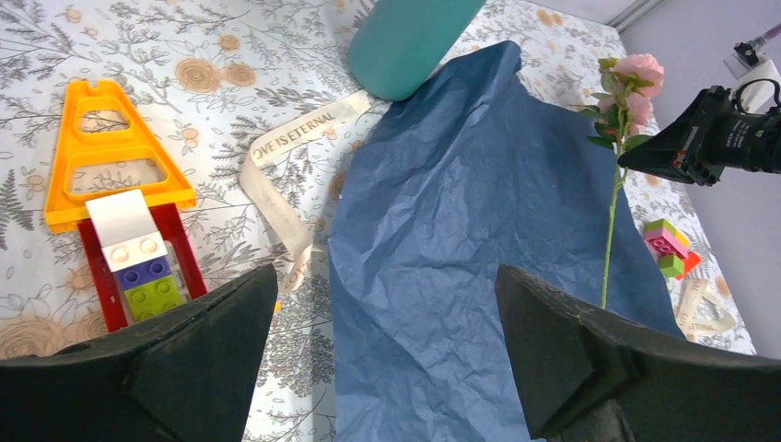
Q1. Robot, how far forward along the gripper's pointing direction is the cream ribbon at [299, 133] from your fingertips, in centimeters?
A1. 25.7

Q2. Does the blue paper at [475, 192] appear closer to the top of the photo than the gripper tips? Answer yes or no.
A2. Yes

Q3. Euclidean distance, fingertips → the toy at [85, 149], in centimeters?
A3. 28.6

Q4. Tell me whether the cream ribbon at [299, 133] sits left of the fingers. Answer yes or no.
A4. Yes

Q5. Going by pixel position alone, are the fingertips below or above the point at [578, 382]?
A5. Above

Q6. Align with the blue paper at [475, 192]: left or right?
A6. right

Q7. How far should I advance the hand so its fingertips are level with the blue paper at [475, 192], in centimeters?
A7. 25.5

